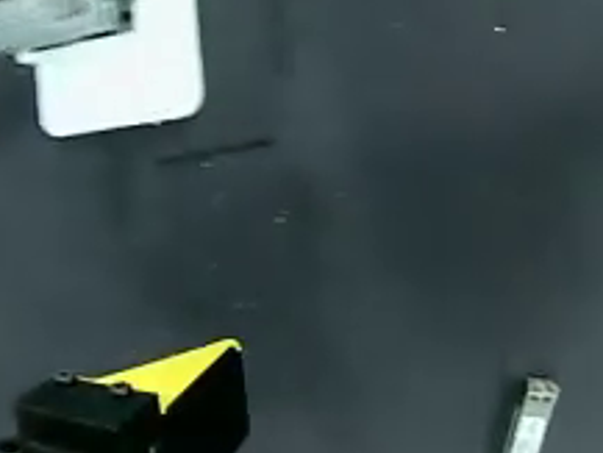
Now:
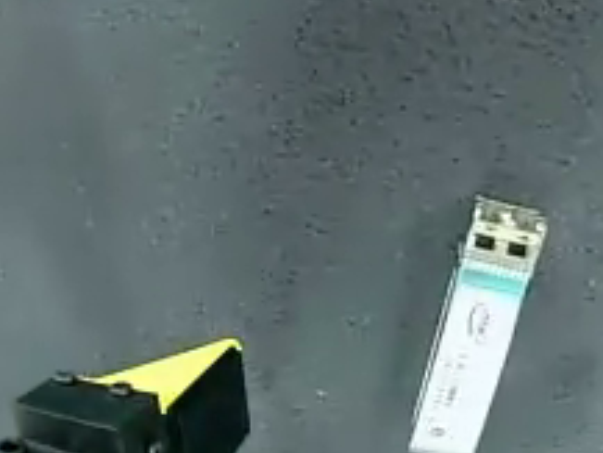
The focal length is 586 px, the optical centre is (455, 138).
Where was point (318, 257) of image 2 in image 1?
[460, 408]
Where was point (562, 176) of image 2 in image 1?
[562, 363]
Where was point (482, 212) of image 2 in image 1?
[531, 386]
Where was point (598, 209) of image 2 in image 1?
[577, 374]
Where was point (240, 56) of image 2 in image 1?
[419, 332]
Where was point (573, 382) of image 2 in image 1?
[570, 442]
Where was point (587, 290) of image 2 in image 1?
[574, 405]
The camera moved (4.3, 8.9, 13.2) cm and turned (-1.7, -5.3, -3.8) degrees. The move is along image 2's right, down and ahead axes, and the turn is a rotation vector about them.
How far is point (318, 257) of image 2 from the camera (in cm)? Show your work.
Same point in image 1: (460, 408)
Lens distortion: too large to triangulate
Depth by eye ≈ 10.8 cm
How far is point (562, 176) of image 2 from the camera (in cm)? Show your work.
Same point in image 1: (562, 363)
Lens distortion: too large to triangulate
Depth by eye ≈ 10.9 cm
